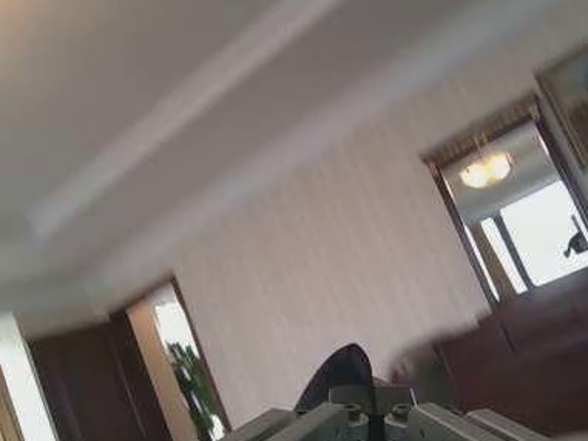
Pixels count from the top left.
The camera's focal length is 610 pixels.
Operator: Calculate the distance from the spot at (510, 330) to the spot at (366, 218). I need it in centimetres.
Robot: about 125 centimetres
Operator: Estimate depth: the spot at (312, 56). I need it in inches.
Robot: about 125 inches
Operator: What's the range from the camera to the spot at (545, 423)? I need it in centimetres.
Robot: about 274 centimetres
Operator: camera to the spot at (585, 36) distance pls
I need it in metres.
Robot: about 3.03 metres
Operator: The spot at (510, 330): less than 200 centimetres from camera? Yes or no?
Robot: no
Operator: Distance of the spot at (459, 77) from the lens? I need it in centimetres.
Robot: about 343 centimetres
